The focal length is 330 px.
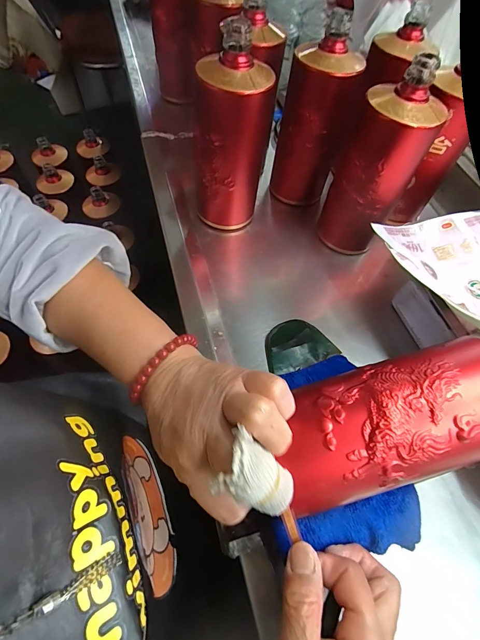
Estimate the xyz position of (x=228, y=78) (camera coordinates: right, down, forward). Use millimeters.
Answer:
(-11, -233, 316)

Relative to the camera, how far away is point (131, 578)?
0.184 metres

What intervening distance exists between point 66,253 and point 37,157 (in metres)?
0.713

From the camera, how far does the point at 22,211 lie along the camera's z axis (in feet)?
0.861

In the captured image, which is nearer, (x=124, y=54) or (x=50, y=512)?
(x=50, y=512)

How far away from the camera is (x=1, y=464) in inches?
6.02

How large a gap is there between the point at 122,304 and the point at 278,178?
1.125 feet

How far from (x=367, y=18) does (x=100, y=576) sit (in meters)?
0.646

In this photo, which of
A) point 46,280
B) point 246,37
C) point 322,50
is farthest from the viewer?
point 322,50

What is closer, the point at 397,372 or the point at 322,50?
the point at 397,372

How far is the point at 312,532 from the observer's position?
235 mm

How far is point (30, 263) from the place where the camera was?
0.242 metres

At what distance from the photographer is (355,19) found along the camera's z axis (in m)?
0.444

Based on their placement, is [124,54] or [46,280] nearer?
[46,280]

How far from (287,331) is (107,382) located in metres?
0.238

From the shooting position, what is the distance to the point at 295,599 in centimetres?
18.7

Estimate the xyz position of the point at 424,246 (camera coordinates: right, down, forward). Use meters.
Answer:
(0.216, -0.086, 0.385)

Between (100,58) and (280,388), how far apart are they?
4.992 feet

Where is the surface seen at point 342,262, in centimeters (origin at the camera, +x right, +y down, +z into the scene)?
(15.1, -8.4, 48.1)

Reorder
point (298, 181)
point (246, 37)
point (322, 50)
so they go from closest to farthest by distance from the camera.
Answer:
point (246, 37) < point (322, 50) < point (298, 181)

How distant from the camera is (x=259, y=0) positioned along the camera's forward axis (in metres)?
0.364

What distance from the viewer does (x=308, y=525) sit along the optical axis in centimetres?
23.6
